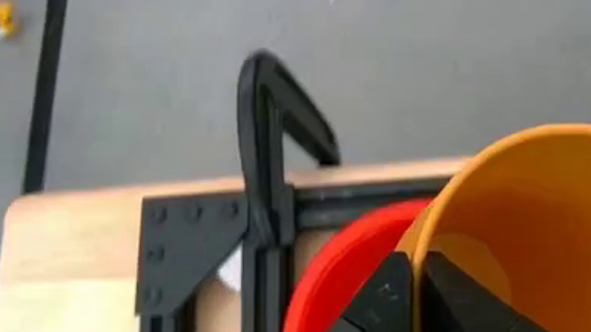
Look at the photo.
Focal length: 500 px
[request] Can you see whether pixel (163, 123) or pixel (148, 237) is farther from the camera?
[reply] The more distant is pixel (163, 123).
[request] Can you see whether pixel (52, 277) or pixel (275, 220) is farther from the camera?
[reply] The more distant is pixel (52, 277).
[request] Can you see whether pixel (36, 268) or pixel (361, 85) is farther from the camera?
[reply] The more distant is pixel (361, 85).
